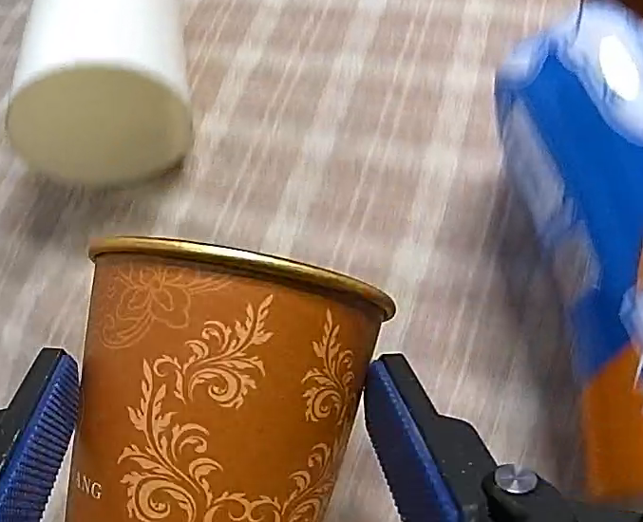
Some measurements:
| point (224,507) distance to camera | 0.096 m |
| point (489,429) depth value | 0.167 m |
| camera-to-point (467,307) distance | 0.185 m |
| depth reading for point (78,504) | 0.102 m |
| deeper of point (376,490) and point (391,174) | point (391,174) |
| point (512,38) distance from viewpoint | 0.217 m |
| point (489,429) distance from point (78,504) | 0.117 m |
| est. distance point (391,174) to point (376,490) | 0.109 m |
